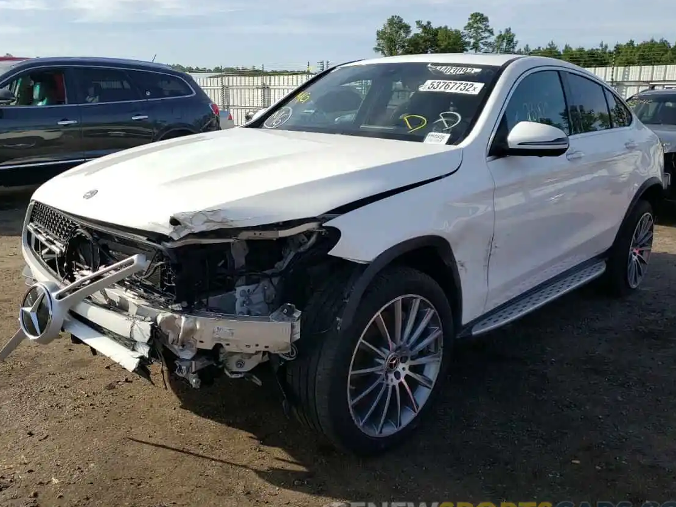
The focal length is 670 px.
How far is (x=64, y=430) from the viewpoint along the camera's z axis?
336 cm

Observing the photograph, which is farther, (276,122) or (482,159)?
(276,122)

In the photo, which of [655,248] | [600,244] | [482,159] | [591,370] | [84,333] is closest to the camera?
[84,333]

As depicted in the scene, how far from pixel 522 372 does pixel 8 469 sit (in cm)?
286

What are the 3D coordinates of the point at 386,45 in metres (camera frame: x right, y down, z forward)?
(3.89, -16.85, 54.27)

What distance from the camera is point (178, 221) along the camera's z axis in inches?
99.5

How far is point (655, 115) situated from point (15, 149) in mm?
8667

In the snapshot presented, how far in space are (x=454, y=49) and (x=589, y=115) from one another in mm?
40403

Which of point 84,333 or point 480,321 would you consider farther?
point 480,321

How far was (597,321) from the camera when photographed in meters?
5.09

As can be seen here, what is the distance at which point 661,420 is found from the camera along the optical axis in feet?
11.8

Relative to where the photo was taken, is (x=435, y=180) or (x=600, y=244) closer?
(x=435, y=180)

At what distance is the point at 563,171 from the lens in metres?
4.17

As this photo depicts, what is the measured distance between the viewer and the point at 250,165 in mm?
3181

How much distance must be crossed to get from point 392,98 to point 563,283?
5.64ft

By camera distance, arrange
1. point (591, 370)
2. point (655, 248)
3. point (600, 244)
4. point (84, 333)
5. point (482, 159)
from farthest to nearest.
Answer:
point (655, 248), point (600, 244), point (591, 370), point (482, 159), point (84, 333)

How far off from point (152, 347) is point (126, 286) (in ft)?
1.19

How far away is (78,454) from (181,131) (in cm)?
725

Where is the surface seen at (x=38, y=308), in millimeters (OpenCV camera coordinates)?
(-1322, 244, 2959)

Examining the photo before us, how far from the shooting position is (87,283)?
2.85 metres

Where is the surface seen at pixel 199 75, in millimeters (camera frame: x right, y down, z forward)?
(-5116, -6583, 24869)

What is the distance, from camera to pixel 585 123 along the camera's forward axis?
4.78 m

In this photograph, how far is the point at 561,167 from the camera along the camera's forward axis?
13.6 ft
